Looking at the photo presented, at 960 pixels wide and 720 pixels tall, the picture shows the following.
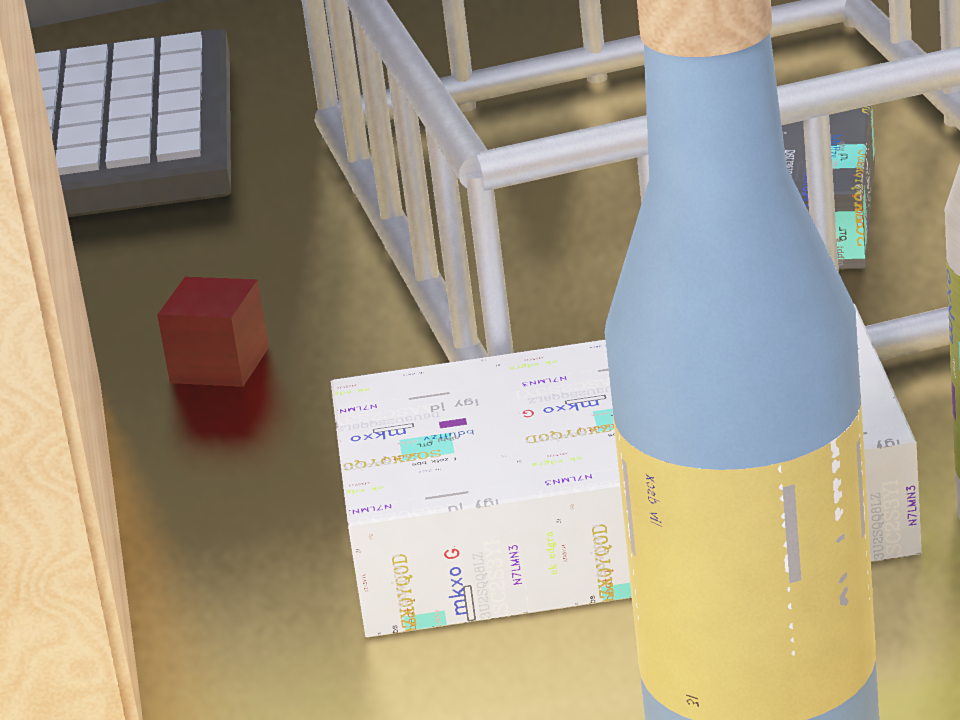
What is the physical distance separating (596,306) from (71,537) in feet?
0.948

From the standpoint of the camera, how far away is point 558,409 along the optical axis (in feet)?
2.968

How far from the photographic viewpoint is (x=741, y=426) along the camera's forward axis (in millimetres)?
716

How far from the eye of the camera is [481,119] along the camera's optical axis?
1.177 m

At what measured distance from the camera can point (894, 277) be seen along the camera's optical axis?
1033 mm

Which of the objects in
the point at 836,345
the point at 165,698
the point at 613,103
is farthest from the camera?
the point at 613,103

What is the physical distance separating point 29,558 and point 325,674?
0.356 feet

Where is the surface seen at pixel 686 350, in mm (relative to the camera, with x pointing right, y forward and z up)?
(48, 712, 2)

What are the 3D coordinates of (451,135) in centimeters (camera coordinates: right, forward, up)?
(-0.9, 92.8, 6.8)

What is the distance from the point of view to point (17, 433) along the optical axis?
780 millimetres

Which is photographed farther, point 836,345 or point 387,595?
point 387,595

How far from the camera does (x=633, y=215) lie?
1.094m

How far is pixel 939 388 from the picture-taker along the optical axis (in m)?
0.967

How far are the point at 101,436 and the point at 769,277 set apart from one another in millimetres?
301

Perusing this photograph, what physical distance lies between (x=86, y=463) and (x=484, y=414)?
0.509ft

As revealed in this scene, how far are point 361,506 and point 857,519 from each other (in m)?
0.175

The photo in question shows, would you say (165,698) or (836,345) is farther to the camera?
(165,698)

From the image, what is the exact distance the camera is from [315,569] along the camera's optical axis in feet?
3.007

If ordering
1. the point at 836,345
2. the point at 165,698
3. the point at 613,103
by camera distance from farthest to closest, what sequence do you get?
the point at 613,103 > the point at 165,698 > the point at 836,345

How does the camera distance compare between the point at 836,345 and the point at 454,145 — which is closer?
the point at 836,345

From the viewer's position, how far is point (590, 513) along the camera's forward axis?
86.9 cm

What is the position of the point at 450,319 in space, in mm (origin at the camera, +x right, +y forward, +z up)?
(-10, 1013, 13)

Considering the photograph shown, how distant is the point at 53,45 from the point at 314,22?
17.9 cm
